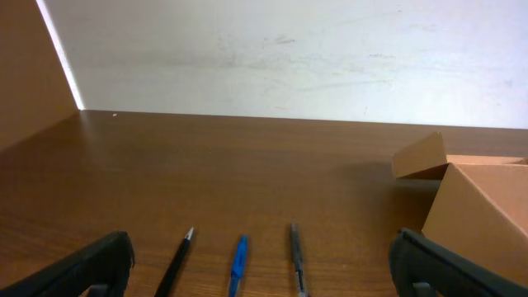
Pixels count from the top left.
How far forward must the end effector still travel before its fingertips draw even with the black pen at pixel (171, 275)?

approx. 0.114 m

Teleop check: in the wrist view, should I jog up or down to line up with the black pen at pixel (171, 275), and how far?

0.160 m down

The blue pen at pixel (239, 263): how do the jaws need to move on all three axes to get there?

0.026 m left / 0.156 m down / 0.125 m forward

How much left-right adjustment before the fingers are lined up with the grey pen at pixel (294, 233)?

0.035 m right

